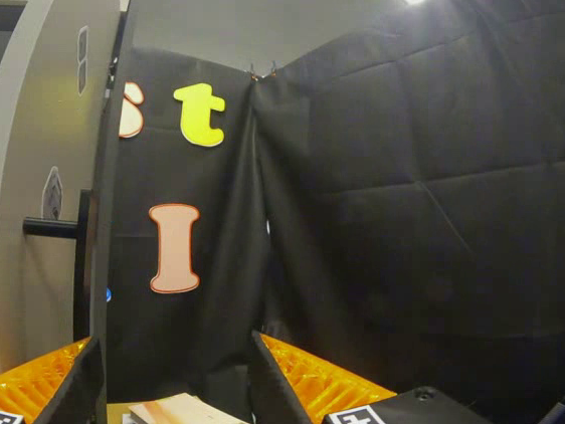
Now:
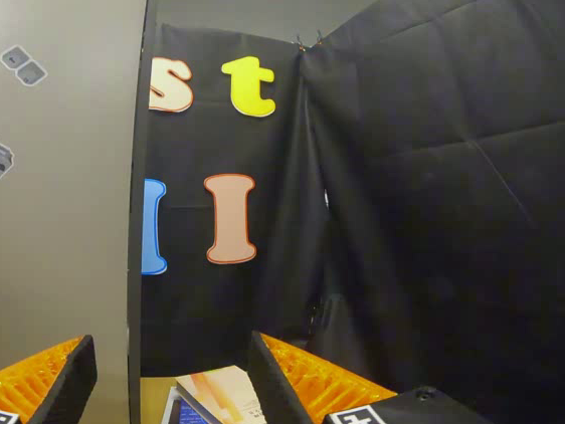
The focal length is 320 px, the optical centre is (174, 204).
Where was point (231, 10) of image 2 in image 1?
[189, 36]
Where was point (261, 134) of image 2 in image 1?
[208, 164]
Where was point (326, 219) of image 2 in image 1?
[268, 252]
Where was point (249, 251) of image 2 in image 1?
[193, 281]
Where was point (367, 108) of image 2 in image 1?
[317, 144]
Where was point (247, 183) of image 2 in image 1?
[192, 213]
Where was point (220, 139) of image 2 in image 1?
[167, 167]
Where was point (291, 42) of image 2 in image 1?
[244, 71]
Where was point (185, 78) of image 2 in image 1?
[137, 102]
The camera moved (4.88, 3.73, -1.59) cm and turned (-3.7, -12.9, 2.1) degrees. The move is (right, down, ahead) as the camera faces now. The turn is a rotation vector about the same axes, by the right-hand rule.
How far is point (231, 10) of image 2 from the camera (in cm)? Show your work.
Same point in image 1: (189, 36)
Lens distortion: too large to triangulate
Depth ~ 109.7 cm
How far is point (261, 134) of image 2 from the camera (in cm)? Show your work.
Same point in image 1: (208, 164)
Lens distortion: too large to triangulate
Depth ~ 106.1 cm
